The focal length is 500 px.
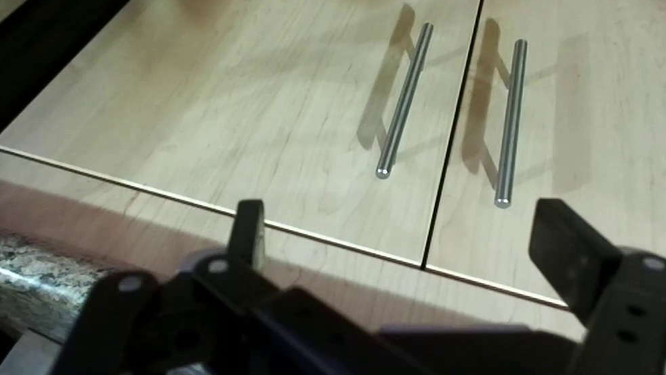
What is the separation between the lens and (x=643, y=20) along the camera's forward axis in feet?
1.832

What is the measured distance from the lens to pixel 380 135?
0.447 metres

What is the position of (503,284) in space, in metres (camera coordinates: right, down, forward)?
(0.119, 0.068, 0.360)

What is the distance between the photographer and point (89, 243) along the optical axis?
0.372 meters

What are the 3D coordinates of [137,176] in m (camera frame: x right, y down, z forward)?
(-0.165, -0.009, 0.413)

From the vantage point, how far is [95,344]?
0.291 ft

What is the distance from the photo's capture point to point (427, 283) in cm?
36.1

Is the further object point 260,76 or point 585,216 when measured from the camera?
point 260,76

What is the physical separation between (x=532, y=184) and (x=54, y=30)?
1.546ft

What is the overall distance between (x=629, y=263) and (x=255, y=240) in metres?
0.091

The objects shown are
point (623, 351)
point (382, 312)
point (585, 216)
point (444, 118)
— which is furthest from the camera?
point (444, 118)

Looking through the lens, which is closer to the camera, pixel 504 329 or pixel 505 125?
pixel 504 329

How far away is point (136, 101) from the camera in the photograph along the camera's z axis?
46.7cm

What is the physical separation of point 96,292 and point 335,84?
408 millimetres

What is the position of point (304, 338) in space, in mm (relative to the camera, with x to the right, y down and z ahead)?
(-5, 26, 86)

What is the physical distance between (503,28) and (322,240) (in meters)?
0.330

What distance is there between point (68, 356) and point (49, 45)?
0.488 meters

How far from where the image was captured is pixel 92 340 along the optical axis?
3.52 inches

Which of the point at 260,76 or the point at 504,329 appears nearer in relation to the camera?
the point at 504,329

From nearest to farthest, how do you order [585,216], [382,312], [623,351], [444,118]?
[623,351], [382,312], [585,216], [444,118]

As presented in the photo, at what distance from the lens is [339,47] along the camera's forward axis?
524mm

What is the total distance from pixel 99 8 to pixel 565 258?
54.7 cm

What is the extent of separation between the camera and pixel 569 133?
0.452m
